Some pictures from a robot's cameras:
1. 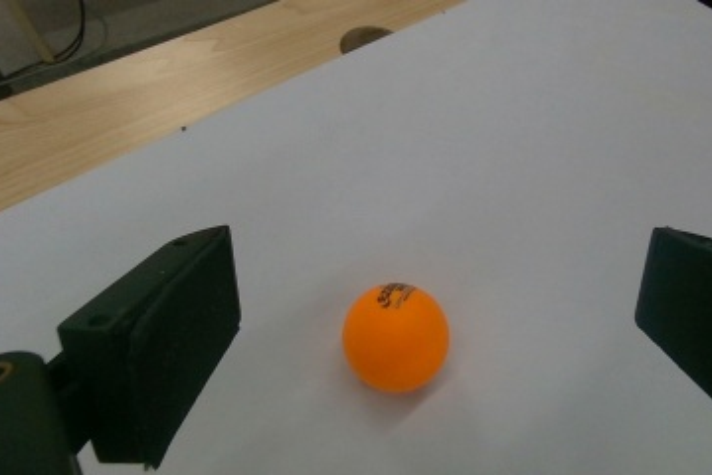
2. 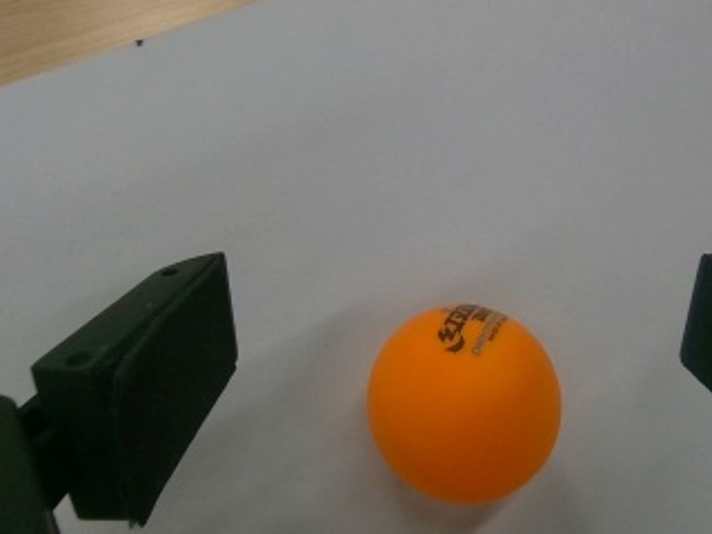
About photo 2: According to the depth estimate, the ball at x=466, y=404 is 8.7 cm from the camera.
